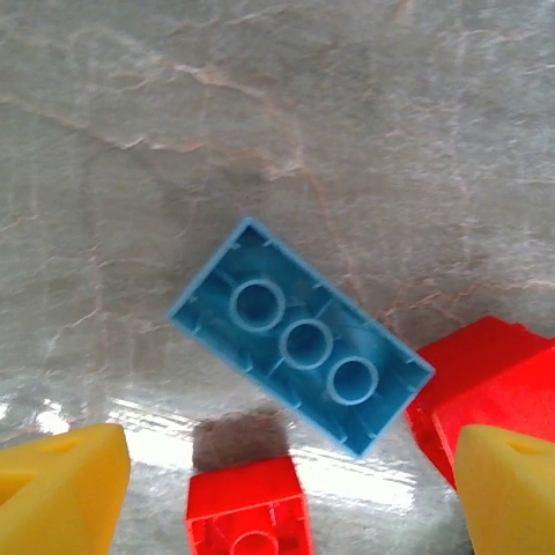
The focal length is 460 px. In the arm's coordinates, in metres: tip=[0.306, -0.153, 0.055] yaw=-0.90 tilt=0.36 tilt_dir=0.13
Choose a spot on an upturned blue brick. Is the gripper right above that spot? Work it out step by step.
Upturned blue brick: at (302, 343)
Spot straight below the gripper: (274, 403)
Error right in the picture: about 0.009 m
Error up in the picture: about 0.013 m
Picture right, in the arm's axes = (cos(yaw), sin(yaw)) = (cos(-0.90), sin(-0.90)) = (0.622, -0.783)
Picture up, in the arm's axes = (-sin(yaw), cos(yaw)) = (0.783, 0.622)
Move = error right * picture right + error up * picture up = 0.009 * (0.622, -0.783) + 0.013 * (0.783, 0.622) = (0.016, 0.001) m
New position = tip + move = (0.306, -0.153) + (0.016, 0.001) = (0.322, -0.152) m
Distance to move = sqrt(0.016^2 + 0.001^2) = 0.016 m
Lined up (within 0.02 m)? 0.016 < 0.02, so yes
